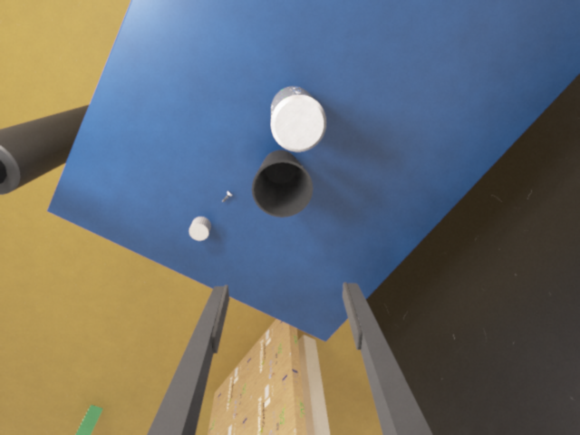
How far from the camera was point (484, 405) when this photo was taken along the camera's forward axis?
0.586 m

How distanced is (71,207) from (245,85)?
1.160 feet

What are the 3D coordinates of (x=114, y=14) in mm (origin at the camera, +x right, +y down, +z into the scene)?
(-599, -692, 1131)

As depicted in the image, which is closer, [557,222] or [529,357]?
[529,357]

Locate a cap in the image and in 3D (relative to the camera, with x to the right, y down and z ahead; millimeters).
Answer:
[199, 228], at (-150, 19, 551)

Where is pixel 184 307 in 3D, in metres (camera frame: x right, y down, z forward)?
(-0.544, 0.464, 1.706)

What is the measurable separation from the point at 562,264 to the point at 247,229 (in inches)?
22.22

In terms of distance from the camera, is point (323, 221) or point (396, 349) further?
point (396, 349)

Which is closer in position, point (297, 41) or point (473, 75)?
point (297, 41)

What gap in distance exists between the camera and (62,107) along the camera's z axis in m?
1.252

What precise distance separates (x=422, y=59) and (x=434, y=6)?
0.065 m

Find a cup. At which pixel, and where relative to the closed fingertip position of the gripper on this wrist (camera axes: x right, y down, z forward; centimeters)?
[282, 185], offset (-1.1, -9.1, 36.7)

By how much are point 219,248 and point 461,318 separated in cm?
53.2

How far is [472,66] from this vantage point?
0.486 meters

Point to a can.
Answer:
(297, 120)

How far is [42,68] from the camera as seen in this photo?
3.908 ft

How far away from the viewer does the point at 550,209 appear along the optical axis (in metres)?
0.661

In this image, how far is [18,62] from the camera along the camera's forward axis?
3.871ft

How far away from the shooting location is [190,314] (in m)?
1.726

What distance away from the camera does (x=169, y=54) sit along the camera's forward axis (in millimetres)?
459
